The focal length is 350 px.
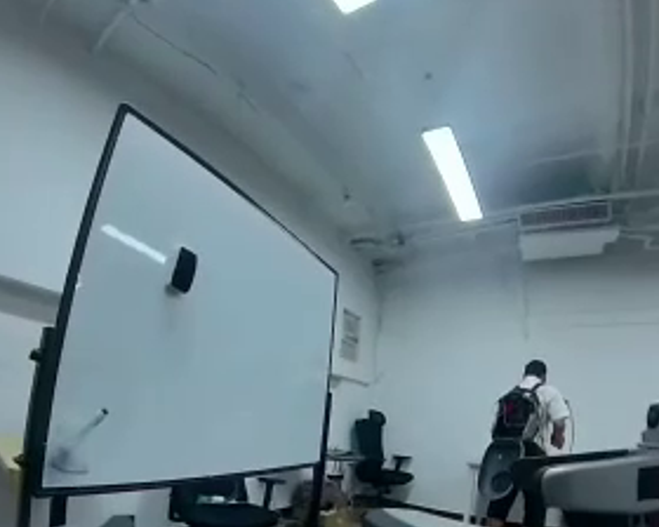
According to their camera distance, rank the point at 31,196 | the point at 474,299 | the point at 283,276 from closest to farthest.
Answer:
the point at 283,276 → the point at 31,196 → the point at 474,299

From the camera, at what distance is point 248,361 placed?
105.6 cm

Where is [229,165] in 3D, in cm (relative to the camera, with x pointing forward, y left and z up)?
(283.9, 77.9, 81.0)

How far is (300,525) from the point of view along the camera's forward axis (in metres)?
2.599

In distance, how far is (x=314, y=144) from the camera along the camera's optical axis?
10.479ft

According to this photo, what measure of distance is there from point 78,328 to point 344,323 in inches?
135.86

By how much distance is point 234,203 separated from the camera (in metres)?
1.117

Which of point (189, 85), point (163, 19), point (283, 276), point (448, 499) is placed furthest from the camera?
point (448, 499)

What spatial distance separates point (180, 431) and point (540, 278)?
4.295m

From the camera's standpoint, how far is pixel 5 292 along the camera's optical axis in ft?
4.376

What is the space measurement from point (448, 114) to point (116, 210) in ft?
9.487

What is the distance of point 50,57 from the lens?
5.461 feet

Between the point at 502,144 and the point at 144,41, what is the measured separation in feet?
9.588

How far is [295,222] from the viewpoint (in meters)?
3.467

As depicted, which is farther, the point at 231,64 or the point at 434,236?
the point at 434,236

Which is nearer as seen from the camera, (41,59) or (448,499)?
(41,59)

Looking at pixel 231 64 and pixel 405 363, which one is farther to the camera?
pixel 405 363

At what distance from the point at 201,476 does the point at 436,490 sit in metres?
3.689

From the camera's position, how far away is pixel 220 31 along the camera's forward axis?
7.183ft

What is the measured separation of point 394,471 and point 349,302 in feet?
6.581

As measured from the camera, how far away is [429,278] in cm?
459.0

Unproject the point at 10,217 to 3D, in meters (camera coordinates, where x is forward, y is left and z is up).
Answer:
(1.384, 1.558, 0.319)

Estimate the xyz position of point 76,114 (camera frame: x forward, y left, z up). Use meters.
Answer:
(1.780, 1.425, 0.967)
